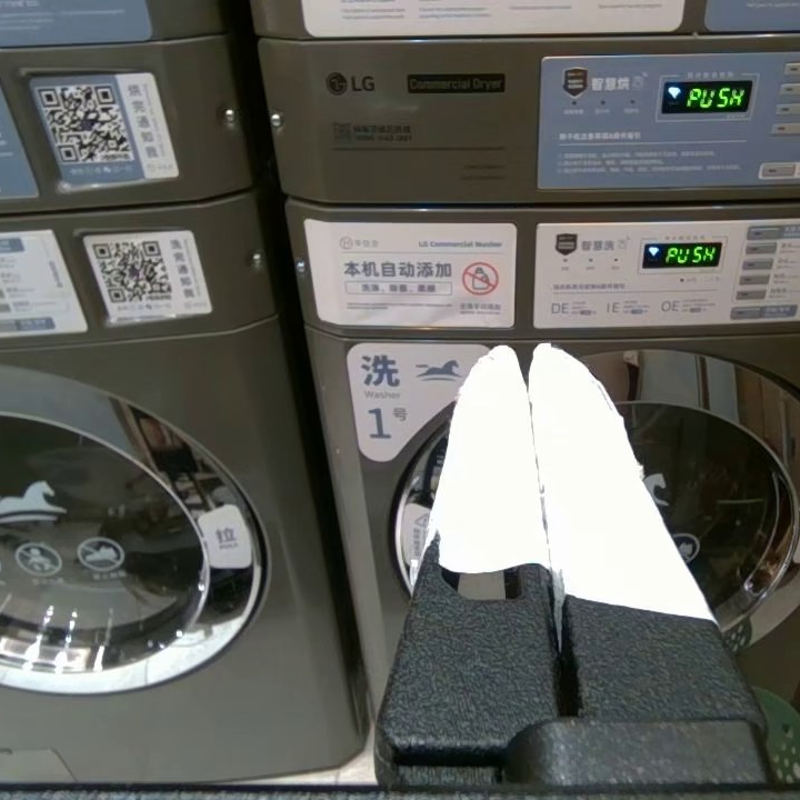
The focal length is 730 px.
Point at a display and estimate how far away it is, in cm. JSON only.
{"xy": [688, 96], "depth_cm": 54.6}
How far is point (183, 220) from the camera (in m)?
0.632
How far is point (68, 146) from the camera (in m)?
0.584
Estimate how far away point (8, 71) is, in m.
0.547
